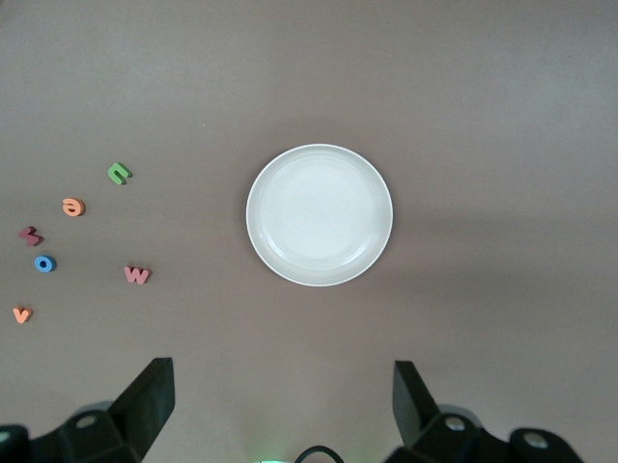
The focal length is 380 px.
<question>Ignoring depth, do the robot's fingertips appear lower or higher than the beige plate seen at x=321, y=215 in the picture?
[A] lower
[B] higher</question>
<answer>[A]</answer>
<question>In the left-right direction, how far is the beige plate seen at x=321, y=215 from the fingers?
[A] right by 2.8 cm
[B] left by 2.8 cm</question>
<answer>[A]</answer>
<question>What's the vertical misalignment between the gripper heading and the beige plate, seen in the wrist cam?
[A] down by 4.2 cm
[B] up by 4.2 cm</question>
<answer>[B]</answer>
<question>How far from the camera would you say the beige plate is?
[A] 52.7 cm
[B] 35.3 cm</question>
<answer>[A]</answer>
